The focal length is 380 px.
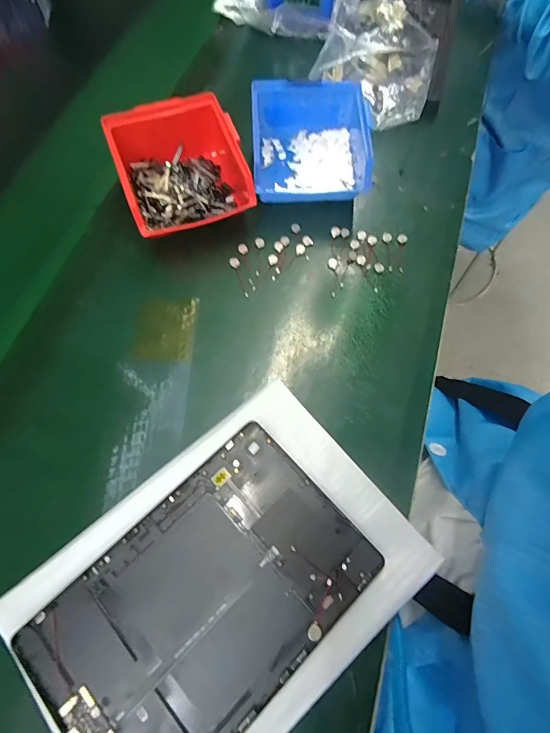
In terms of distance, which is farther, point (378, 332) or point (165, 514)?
point (378, 332)

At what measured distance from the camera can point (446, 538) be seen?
349 mm

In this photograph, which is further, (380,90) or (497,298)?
(497,298)

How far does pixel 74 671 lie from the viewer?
272 millimetres

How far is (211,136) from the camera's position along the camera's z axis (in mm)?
438

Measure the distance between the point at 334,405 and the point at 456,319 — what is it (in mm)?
1079

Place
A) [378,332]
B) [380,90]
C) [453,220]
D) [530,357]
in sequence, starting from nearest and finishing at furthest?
[378,332]
[453,220]
[380,90]
[530,357]

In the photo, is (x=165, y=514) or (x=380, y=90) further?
(x=380, y=90)

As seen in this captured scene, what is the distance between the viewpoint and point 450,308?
127.3cm

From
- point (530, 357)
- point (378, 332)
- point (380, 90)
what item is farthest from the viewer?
point (530, 357)

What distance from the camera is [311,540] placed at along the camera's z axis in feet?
1.00

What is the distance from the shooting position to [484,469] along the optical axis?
0.37m

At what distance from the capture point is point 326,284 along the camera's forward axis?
39.6 centimetres

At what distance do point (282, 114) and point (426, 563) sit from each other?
48.5cm

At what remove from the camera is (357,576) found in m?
0.29

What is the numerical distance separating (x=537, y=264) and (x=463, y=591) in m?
1.21

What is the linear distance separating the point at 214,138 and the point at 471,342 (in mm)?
1081

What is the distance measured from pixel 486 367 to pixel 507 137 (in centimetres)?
69.3

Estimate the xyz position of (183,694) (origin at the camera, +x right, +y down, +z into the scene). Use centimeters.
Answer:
(-6.5, 23.2, 26.8)

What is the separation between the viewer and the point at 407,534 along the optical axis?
306 millimetres

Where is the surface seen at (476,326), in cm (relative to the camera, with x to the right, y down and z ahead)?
(66.1, -13.2, 124.3)

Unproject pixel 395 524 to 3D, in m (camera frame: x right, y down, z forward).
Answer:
(0.098, 0.129, 0.309)

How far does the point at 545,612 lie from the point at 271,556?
17.9cm
